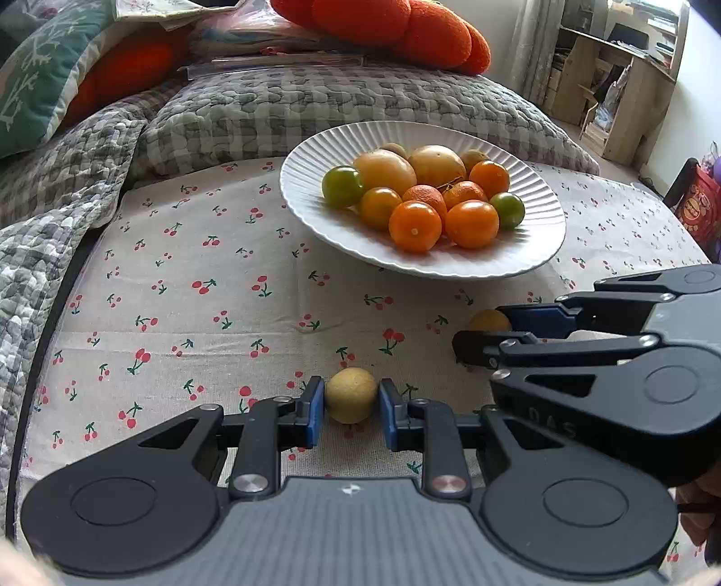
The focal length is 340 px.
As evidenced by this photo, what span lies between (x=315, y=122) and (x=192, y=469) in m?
0.327

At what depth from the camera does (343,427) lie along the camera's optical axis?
0.516ft

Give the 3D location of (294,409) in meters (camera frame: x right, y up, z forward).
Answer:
(-0.018, -0.034, 0.109)

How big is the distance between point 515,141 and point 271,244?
1.028 feet

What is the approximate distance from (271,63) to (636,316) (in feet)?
1.590

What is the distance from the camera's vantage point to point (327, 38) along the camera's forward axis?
15.62 inches

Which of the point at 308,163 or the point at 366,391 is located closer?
the point at 366,391

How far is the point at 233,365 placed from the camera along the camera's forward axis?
176mm

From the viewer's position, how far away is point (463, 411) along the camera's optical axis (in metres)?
0.163

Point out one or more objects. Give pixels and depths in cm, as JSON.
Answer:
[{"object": "cherry-print cloth", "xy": [189, 280], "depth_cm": 21.3}, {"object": "white ribbed plate", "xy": [536, 235], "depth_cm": 20.1}, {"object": "pale yellow fruit", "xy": [350, 395], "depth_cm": 14.1}]

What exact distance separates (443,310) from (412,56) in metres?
0.384

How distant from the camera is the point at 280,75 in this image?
12.49 inches

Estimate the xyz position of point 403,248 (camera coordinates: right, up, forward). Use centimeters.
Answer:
(3.1, 3.4, 18.9)

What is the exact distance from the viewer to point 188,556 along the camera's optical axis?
3.9 centimetres

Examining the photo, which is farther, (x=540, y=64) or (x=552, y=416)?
(x=540, y=64)

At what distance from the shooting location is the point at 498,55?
1608mm

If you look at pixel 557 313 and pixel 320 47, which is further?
pixel 320 47

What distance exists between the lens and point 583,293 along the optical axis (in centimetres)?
14.0
